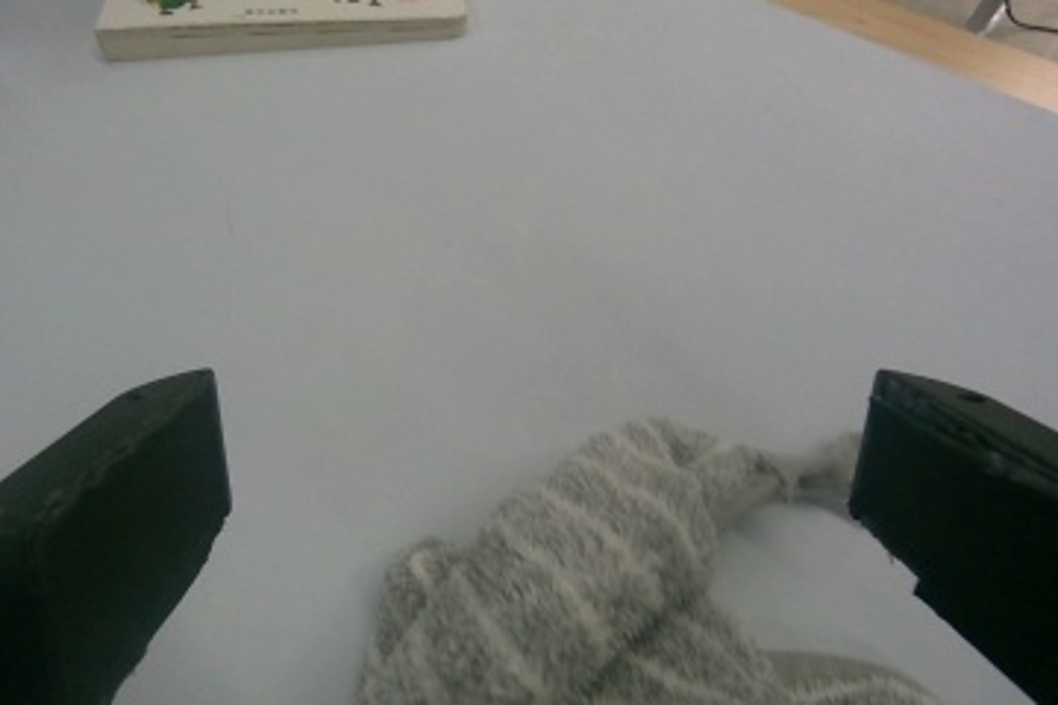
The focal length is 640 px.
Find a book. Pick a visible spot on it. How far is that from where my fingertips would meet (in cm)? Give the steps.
Where the fingertips would meet: pixel (531, 389), depth ≈ 11.2 cm
Book: pixel (268, 33), depth ≈ 31.6 cm
Forward = object depth - fingertip depth = 31.6 - 11.2 = 20.4 cm
Right of the fingertips ≈ -11.4 cm
Down from the fingertips ≈ -16.5 cm
Distance = √(forward² + right² + down²) = √(20.4² + (-11.4)² + (-16.5)²) = 28.6 cm
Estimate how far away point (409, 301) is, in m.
0.232
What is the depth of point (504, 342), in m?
0.223
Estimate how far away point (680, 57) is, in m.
0.323
